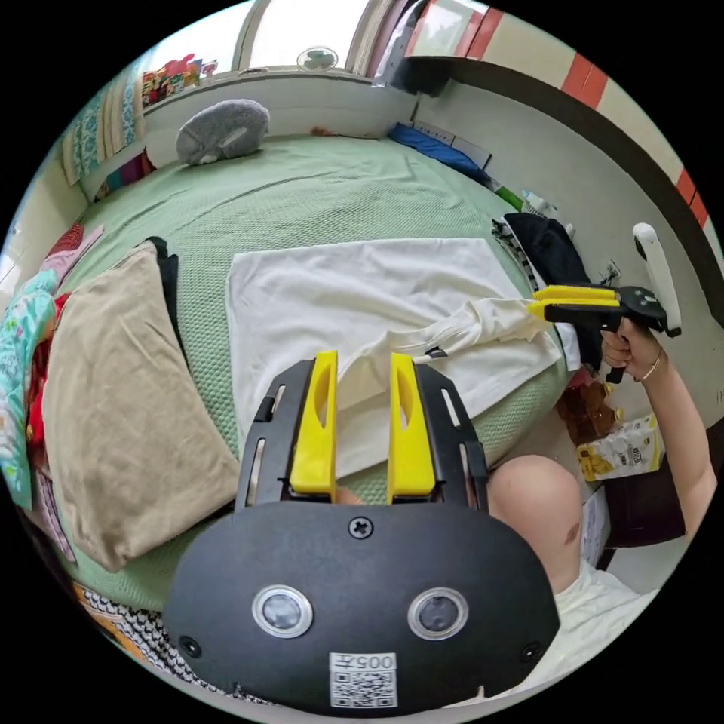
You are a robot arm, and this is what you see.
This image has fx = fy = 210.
Please report the distance between the lens and the spot at pixel <336, 280>. A rough figure will do. Approx. 29 centimetres
How far off is the spot at pixel <439, 188> from whoever took this picture? A rough figure will do. Approx. 54 centimetres
If I'm looking through this camera, how far away is the spot at pixel <476, 274>? A rough figure will do. Approx. 35 centimetres
depth from camera for the spot at pixel <504, 311>
A rough figure will do. Approx. 30 centimetres
Depth to the spot at pixel <281, 222>, please. A rough figure will do. Approx. 32 centimetres
Need depth of the spot at pixel <229, 425> from the camera. A rough figure will do. Approx. 20 centimetres
Tell me the distance from the viewpoint to the spot at pixel <214, 403>. A rough figure will do. Approx. 20 centimetres
